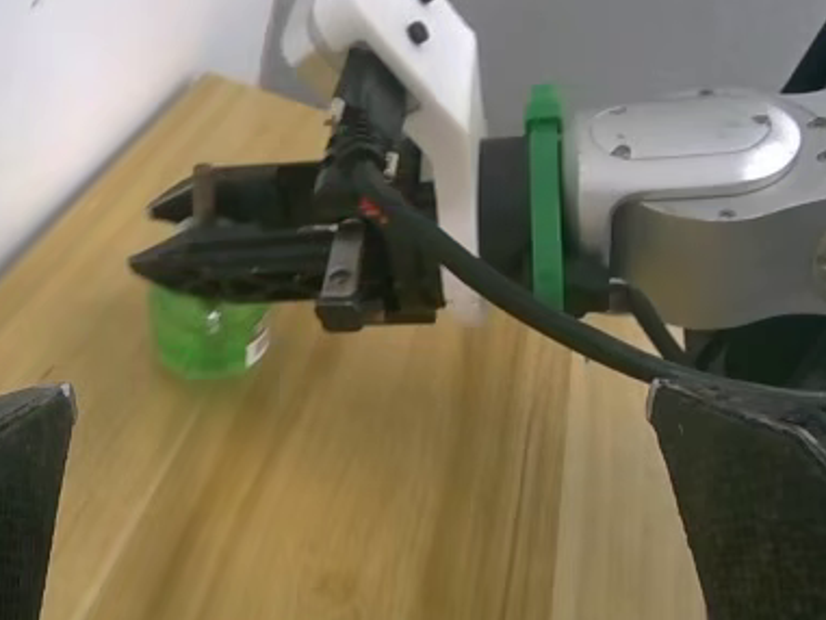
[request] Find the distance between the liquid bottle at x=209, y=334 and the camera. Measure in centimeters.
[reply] 31.3 cm
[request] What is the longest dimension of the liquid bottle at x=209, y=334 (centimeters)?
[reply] 4.4 cm
